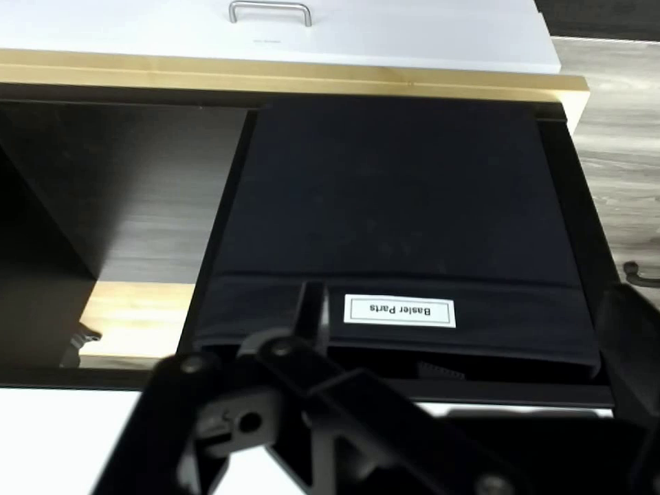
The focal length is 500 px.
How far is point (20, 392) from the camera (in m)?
0.39
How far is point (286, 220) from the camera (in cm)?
47.2
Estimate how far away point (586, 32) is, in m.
1.55
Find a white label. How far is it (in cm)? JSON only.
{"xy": [401, 311], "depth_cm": 40.7}
